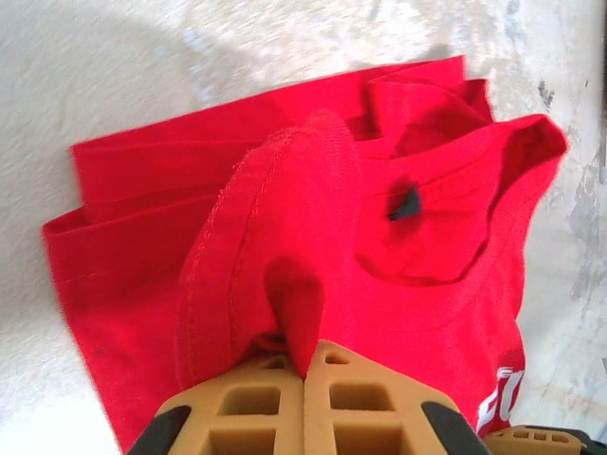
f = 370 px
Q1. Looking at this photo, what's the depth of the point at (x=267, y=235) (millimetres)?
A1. 83 millimetres

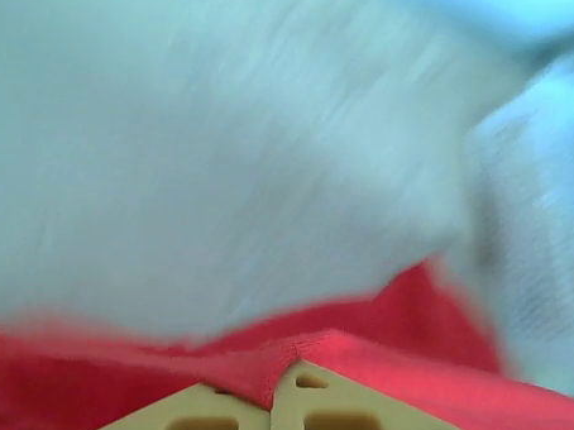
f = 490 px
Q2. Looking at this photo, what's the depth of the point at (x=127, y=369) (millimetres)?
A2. 268 millimetres

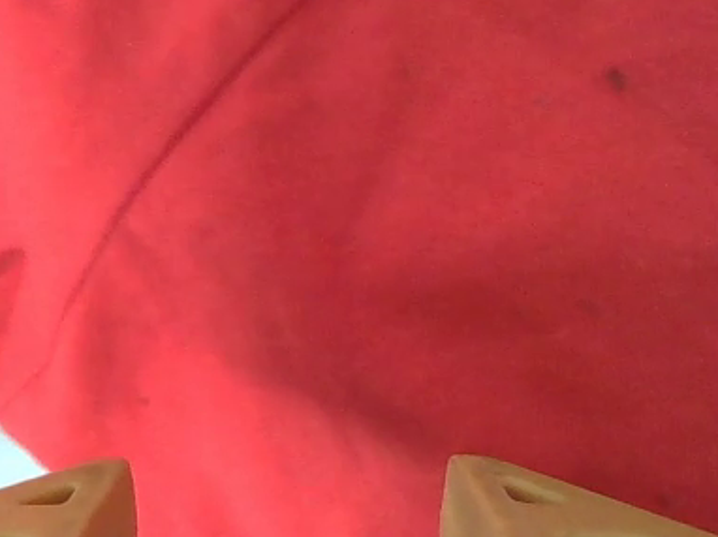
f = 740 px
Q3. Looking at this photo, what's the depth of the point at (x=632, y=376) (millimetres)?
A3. 106 millimetres

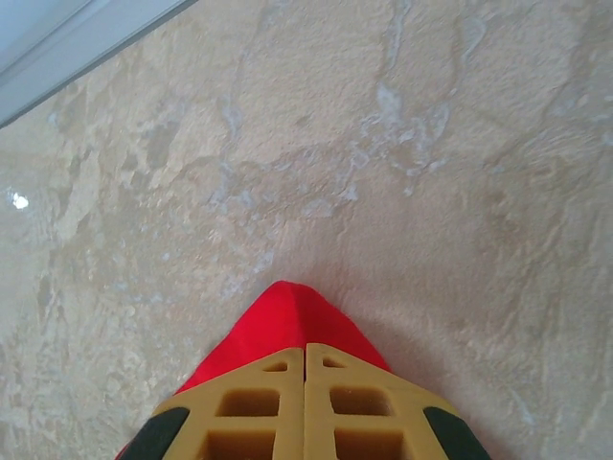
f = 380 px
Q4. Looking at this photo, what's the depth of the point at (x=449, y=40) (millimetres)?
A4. 96 millimetres

